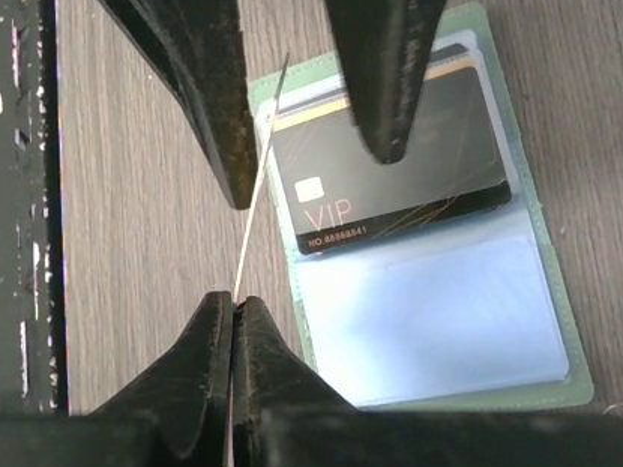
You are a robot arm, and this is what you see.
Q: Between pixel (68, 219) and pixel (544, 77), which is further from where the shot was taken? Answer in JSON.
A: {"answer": "pixel (68, 219)"}
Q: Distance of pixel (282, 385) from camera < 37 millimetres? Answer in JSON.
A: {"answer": false}
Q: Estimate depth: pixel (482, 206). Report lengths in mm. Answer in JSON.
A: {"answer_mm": 250}
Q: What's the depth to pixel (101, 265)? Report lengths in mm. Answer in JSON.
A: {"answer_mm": 317}
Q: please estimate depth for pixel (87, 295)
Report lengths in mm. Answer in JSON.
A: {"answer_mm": 317}
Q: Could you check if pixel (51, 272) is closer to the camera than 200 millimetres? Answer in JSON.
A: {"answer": false}
